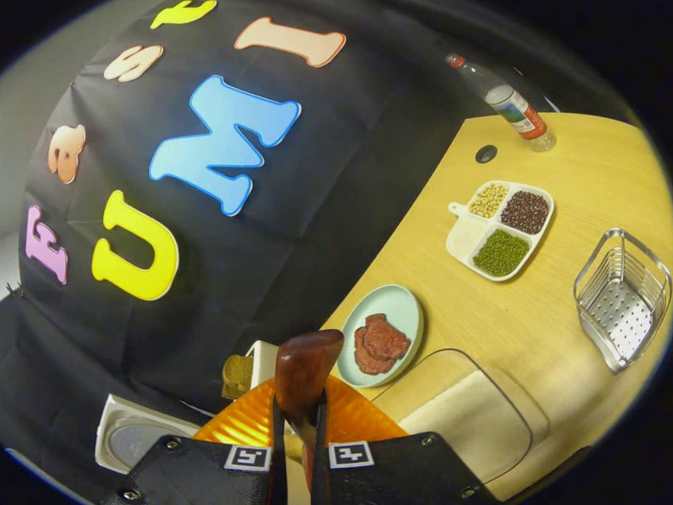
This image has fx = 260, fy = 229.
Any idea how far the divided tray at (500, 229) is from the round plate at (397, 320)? Best guess: 0.250 metres.
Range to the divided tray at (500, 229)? Looks like 0.326 metres.
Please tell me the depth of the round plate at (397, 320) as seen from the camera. That's 0.438 metres.
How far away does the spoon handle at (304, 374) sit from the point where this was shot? Maybe 0.089 metres.
